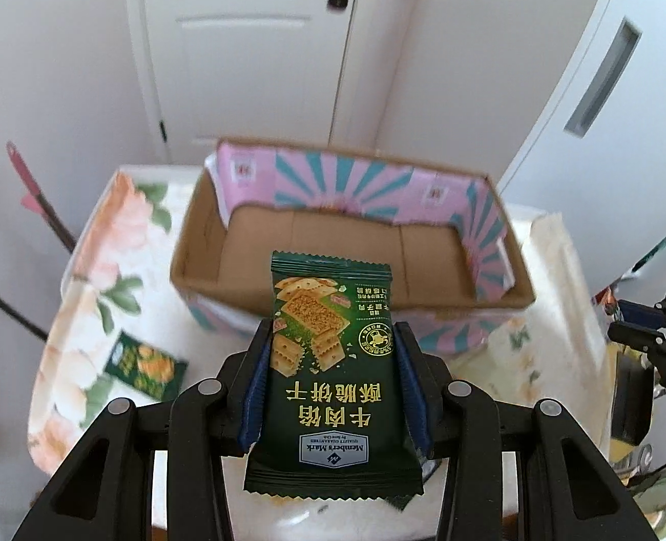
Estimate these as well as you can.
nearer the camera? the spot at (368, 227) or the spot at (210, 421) The spot at (210, 421) sits closer.
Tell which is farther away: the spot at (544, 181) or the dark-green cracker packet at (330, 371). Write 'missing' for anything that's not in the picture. Looks like the spot at (544, 181).
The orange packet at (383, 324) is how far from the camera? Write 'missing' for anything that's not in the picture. missing
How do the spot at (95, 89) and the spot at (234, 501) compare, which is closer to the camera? The spot at (234, 501) is nearer the lens.
